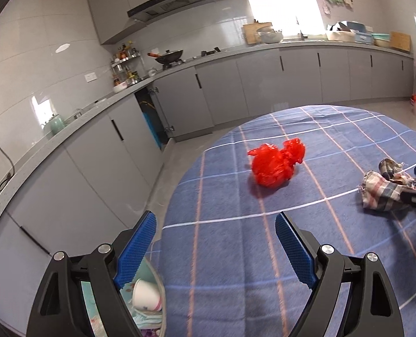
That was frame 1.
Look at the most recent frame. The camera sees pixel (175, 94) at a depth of 1.6 m.
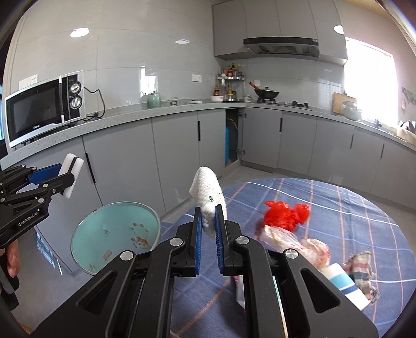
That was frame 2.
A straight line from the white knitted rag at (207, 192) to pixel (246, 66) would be 2.5 m long.
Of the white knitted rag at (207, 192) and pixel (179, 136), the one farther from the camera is pixel (179, 136).
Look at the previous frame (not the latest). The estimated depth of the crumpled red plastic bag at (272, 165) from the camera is 0.2 m.
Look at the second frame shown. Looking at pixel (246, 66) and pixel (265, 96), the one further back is pixel (246, 66).
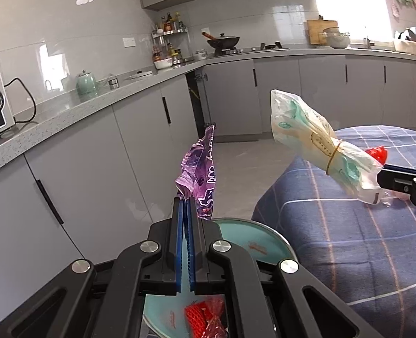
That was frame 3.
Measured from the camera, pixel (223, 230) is 0.4 m away.
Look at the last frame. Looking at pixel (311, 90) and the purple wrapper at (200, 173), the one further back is pixel (311, 90).
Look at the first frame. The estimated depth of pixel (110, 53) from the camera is 1.7 m.
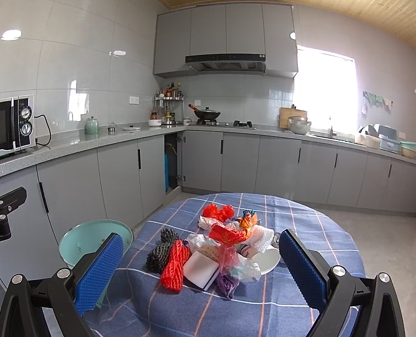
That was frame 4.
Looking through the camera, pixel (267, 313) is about 0.2 m away.
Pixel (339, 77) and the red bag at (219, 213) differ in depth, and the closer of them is the red bag at (219, 213).
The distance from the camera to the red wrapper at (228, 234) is 0.3 m.
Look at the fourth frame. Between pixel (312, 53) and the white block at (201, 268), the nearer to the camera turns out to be the white block at (201, 268).
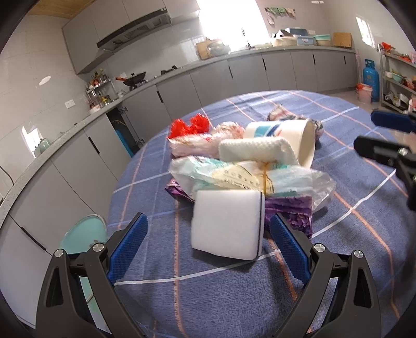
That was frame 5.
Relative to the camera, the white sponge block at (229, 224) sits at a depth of 0.1 m.
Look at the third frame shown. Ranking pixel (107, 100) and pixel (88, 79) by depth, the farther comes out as pixel (88, 79).
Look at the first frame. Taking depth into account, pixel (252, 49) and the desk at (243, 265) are 1.7 m apart.
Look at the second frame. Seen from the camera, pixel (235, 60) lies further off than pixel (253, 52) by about 0.4 m.
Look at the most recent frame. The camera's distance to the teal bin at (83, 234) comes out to 0.3 m.
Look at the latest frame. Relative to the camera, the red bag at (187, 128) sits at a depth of 0.3 m.
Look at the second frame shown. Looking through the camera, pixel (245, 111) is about 1.7 m away.
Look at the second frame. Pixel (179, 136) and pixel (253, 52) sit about 1.7 m from each other.
